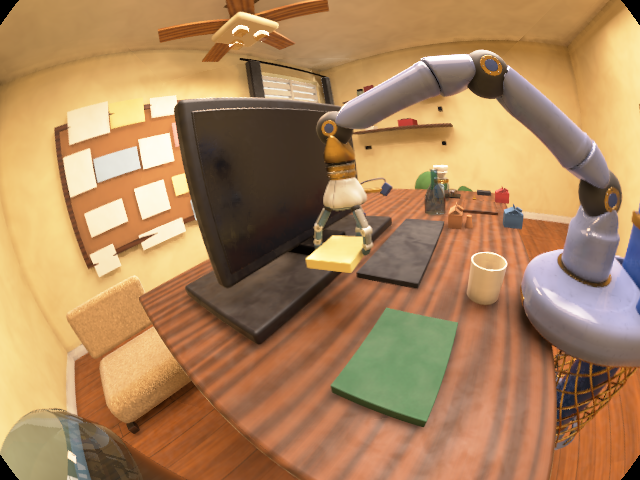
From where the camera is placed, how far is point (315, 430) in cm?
26.1

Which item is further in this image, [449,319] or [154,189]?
[154,189]

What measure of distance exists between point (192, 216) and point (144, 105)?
4.191 ft

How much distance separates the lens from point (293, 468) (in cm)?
20.4

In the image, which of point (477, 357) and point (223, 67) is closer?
point (477, 357)

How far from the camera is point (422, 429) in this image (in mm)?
228

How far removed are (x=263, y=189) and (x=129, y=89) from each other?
7.510 feet

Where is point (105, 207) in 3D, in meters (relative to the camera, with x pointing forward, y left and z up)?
(1.401, 1.875, 0.284)

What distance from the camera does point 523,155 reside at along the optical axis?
7.379 ft

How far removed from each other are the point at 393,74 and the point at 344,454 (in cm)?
411.5

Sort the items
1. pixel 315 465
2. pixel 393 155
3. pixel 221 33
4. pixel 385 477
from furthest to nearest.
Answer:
pixel 393 155 > pixel 221 33 > pixel 315 465 > pixel 385 477

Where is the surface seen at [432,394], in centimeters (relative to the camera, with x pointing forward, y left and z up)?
(25.9, -16.4, -22.6)

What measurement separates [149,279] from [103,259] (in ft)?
1.770

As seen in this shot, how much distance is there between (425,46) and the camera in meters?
2.389

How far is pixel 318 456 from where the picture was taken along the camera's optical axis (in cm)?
21.9

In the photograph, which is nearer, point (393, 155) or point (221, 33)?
point (221, 33)

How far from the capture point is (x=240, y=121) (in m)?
0.492

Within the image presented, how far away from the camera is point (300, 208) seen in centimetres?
70.4

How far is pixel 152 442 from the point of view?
657mm

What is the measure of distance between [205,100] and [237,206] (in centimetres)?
26.6

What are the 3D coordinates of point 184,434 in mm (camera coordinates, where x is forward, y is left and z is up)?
(753, 702, -1008)

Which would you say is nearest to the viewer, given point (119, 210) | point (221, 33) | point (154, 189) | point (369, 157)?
point (221, 33)

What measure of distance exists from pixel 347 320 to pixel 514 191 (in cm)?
358.4
